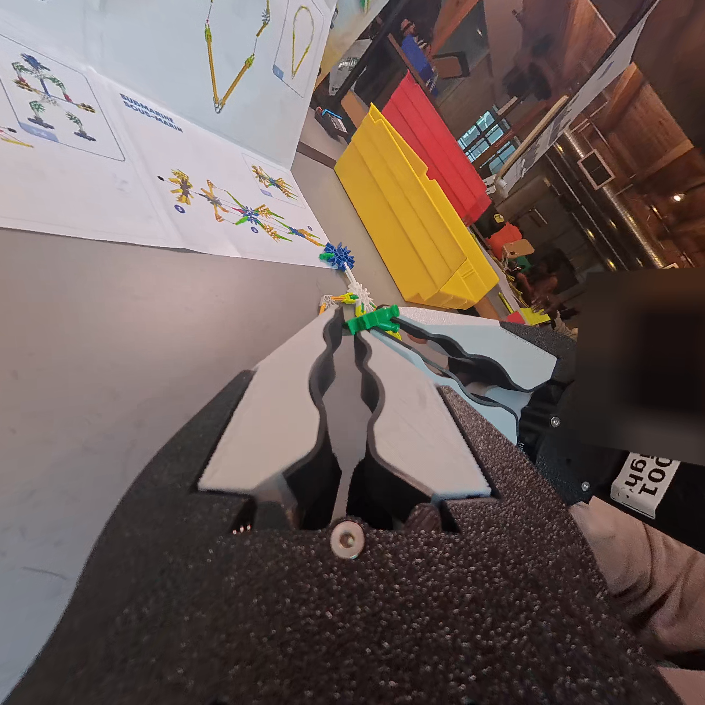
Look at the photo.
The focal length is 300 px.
Prompt: Camera distance of point column 385, row 216 in mm?
Response: Somewhere near 435 millimeters.

Prompt: Looking at this photo, would you say point column 54, row 86 is nearer to the camera than point column 505, row 661? Reply YES or NO.
Response: NO

Prompt: Now find how far point column 220, row 440 is from point column 591, row 28. Report lengths in mm.
Response: Roughly 5996 millimeters in a straight line.

Prompt: Give the depth of point column 591, row 28 relative to the camera. Report lengths in mm.
Response: Close to 3558 millimeters.

Prompt: Is point column 585, row 57 farther from the camera than point column 99, row 142? Reply YES or NO.
Response: YES

Prompt: Roughly how far is point column 505, row 661 from point column 99, row 142 in the actual scene in mm?
Response: My estimate is 283 millimeters.

